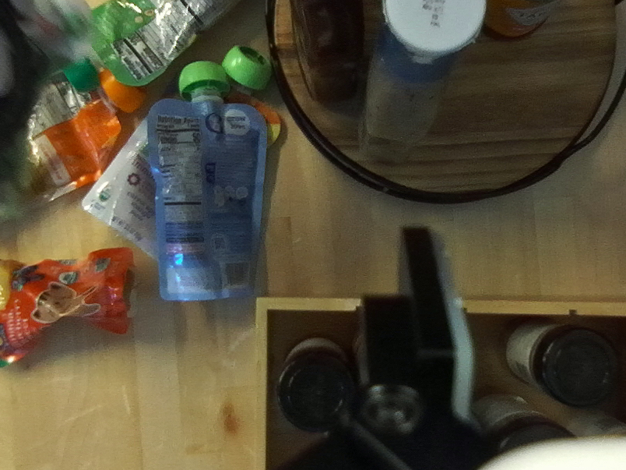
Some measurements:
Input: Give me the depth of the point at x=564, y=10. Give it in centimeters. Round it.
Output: approx. 54 centimeters
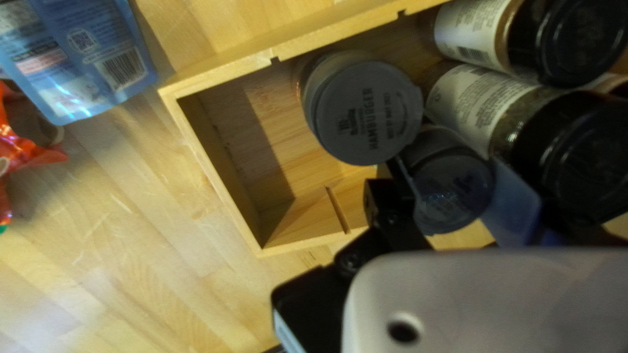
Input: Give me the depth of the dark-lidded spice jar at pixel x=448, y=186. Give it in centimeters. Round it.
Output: approx. 15 centimeters
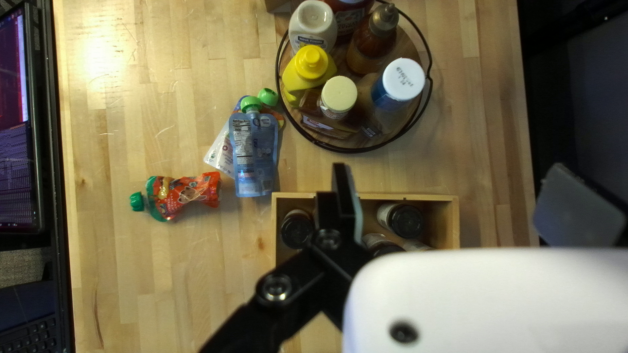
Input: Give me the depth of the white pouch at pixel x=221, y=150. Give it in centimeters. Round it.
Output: approx. 53 centimeters
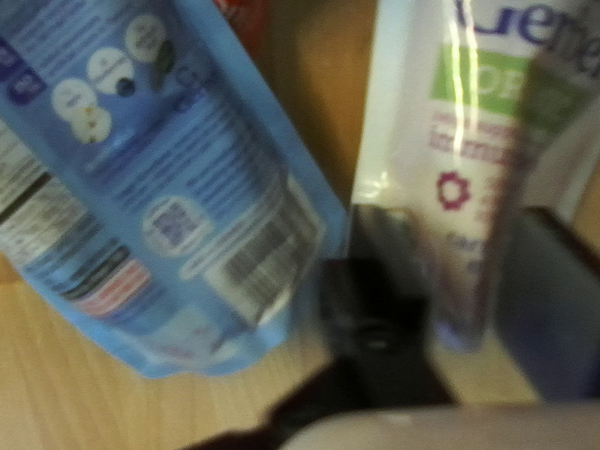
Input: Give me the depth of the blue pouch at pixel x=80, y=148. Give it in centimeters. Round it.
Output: approx. 14 centimeters
